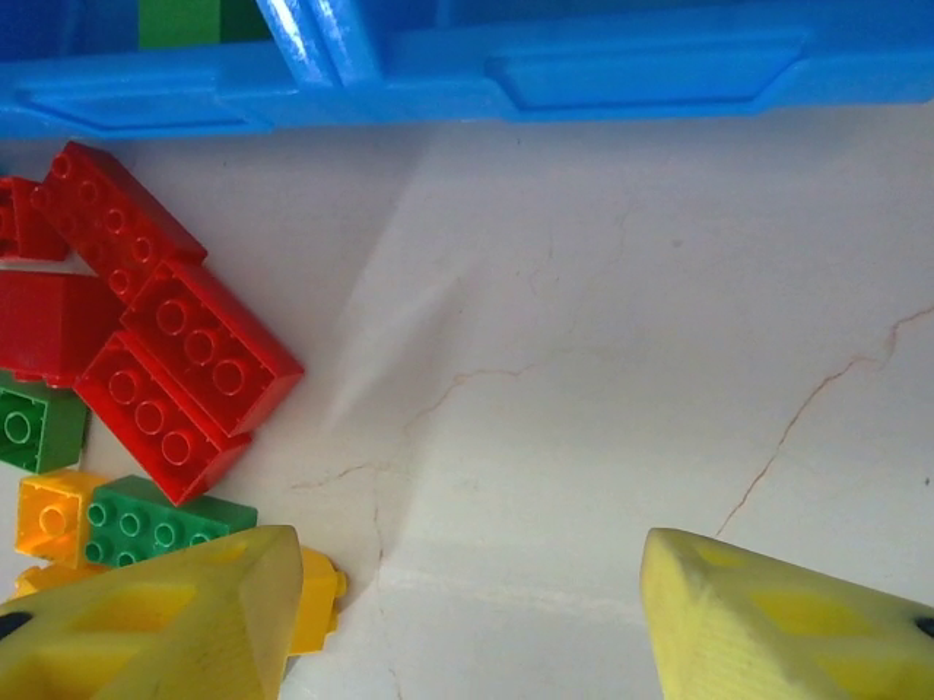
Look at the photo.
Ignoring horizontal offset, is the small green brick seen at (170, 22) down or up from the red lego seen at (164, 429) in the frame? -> Up
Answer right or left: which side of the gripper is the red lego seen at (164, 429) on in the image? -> Left
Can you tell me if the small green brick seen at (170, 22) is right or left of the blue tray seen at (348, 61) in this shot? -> Left
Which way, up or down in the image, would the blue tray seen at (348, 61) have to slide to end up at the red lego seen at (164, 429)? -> Down
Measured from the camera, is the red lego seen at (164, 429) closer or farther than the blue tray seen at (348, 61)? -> Farther
